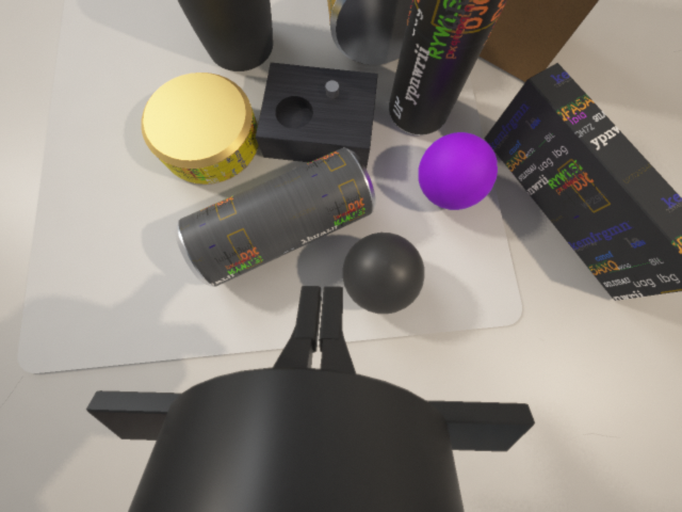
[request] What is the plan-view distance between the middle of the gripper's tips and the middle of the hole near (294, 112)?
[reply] 15.7 cm.
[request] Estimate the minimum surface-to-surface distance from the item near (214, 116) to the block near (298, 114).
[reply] 0.5 cm.
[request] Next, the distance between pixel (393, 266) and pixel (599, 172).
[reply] 14.7 cm.
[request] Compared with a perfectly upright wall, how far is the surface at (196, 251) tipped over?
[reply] 71°.
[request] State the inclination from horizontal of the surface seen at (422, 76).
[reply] 90°.
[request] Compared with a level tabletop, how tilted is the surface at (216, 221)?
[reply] 9°.
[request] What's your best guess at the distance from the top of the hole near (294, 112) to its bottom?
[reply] 1.0 cm.
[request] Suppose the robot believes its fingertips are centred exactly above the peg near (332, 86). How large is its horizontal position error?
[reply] 17.2 cm.
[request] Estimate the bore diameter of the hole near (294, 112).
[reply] 3.0 cm.
